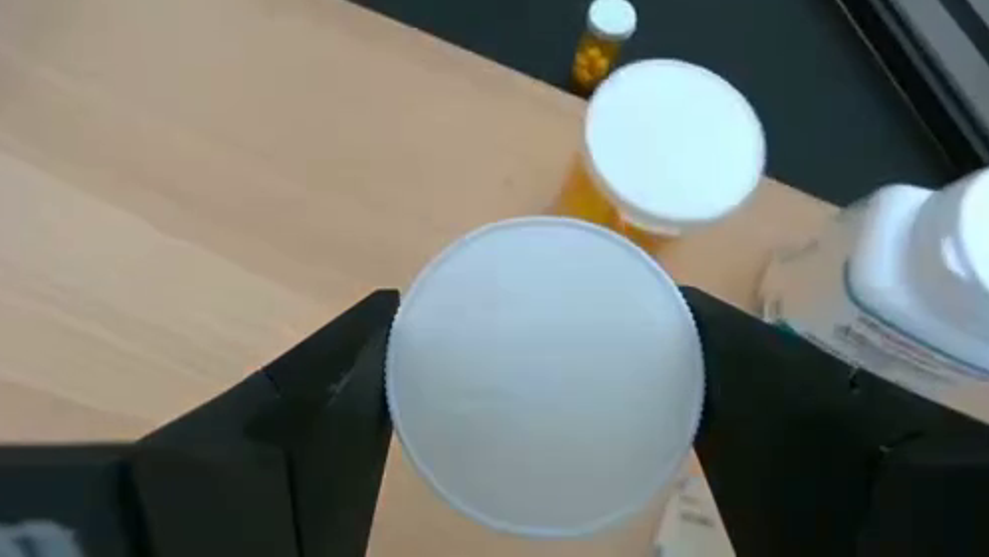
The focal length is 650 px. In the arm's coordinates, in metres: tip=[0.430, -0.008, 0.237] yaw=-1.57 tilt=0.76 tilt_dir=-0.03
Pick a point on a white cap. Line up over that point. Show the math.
White cap: at (548, 359)
Spot straight below the gripper: (530, 312)
Gap right in the image ~ 0.000 m
Gap up in the image ~ -0.011 m
Image right, in the arm's axes = (cos(yaw), sin(yaw)) = (cos(-1.57), sin(-1.57)) = (0.001, -1.000)
Image up, in the arm's axes = (-sin(yaw), cos(yaw)) = (1.000, 0.001)
Move = gap right * image right + gap up * image up = 0.000 * (0.001, -1.000) + (-0.011) * (1.000, 0.001) = (-0.011, 0.000) m
Goal = tip + move = (0.430, -0.008) + (-0.011, 0.000) = (0.419, -0.008) m
Length of the move = sqrt((-0.011)**2 + 0.000**2) = 0.011 m
Lined up to begin with (within 0.02 m)? 0.011 < 0.02, so yes
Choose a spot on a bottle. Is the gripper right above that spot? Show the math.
Bottle: at (940, 287)
Spot straight below the gripper: (530, 312)
Gap right in the image ~ 0.095 m
Gap up in the image ~ 0.012 m
Image right, in the arm's axes = (cos(yaw), sin(yaw)) = (cos(-1.57), sin(-1.57)) = (0.001, -1.000)
Image up, in the arm's axes = (-sin(yaw), cos(yaw)) = (1.000, 0.001)
Move = gap right * image right + gap up * image up = 0.095 * (0.001, -1.000) + 0.012 * (1.000, 0.001) = (0.012, -0.095) m
Goal = tip + move = (0.430, -0.008) + (0.012, -0.095) = (0.442, -0.103) m
Length of the move = sqrt(0.012**2 + (-0.095)**2) = 0.096 m
Lined up (within 0.02 m)? 0.096 >= 0.02, so no
